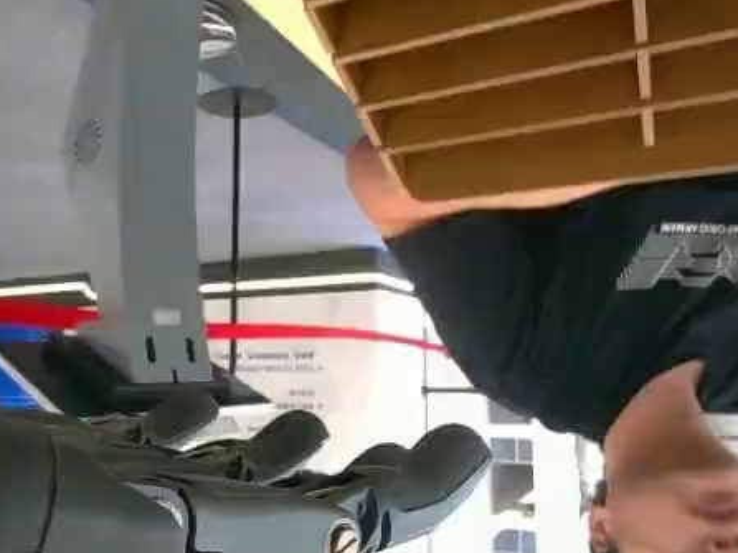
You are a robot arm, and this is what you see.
**Question:** What's the as-the-crow-flies distance from pixel column 127, row 329 to pixel column 339, row 25?
(A) 1131 mm (B) 2163 mm (C) 4138 mm
**Answer:** A

**Question:** From where the camera sits, does pixel column 684, row 243 lie nearer than pixel column 717, row 532?
(A) No (B) Yes
**Answer:** A

**Question:** which one is more distant pixel column 702, row 189 or pixel column 127, row 329
(A) pixel column 702, row 189 (B) pixel column 127, row 329
**Answer:** B

**Question:** distance from camera to pixel column 588, row 212?
(A) 4032 mm (B) 8655 mm (C) 875 mm (D) 1879 mm
**Answer:** C

**Question:** How far is it from pixel column 684, row 243 over to pixel column 560, row 354?
(A) 294 mm (B) 438 mm (C) 197 mm
**Answer:** C

**Question:** which of pixel column 339, row 25 and pixel column 560, row 354 does the camera see from farther away
(A) pixel column 560, row 354 (B) pixel column 339, row 25
**Answer:** A

